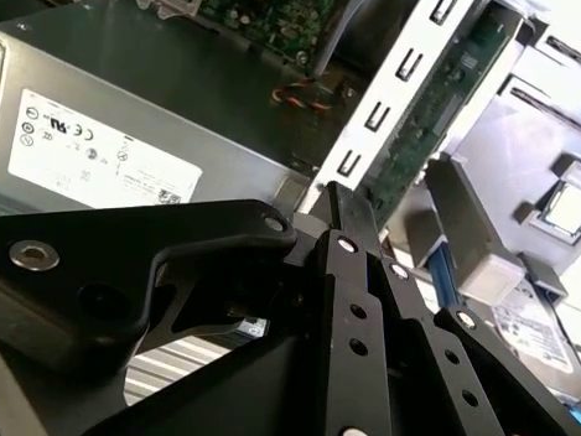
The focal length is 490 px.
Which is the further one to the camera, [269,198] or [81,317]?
[269,198]

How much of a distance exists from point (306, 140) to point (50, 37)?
0.120m

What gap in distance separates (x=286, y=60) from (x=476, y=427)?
0.976 feet

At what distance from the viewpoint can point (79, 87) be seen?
0.205 metres

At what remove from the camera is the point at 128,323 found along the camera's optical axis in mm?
70

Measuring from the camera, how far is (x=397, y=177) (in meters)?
0.316

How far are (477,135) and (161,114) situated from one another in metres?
0.243

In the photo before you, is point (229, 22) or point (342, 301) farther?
point (229, 22)

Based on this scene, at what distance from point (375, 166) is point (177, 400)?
324 mm

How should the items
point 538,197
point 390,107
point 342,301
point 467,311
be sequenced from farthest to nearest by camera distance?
point 538,197
point 390,107
point 467,311
point 342,301

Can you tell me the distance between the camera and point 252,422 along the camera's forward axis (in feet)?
0.220

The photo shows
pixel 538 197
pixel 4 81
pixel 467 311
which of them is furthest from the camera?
pixel 538 197

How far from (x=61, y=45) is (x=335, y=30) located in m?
0.115

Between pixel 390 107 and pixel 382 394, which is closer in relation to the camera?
pixel 382 394

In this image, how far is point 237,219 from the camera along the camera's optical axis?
106 millimetres

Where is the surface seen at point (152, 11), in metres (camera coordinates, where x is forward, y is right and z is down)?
(0.297, -0.081, -0.122)

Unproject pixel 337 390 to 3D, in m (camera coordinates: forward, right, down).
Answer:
(0.068, 0.007, 0.024)

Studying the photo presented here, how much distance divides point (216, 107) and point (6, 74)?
85mm

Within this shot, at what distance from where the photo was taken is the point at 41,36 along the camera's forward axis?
209 millimetres

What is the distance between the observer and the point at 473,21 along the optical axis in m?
0.286

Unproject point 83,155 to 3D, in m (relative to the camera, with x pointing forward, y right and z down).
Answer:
(0.220, -0.090, -0.027)

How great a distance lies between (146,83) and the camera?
0.219m

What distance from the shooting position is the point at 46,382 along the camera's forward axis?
6.7cm
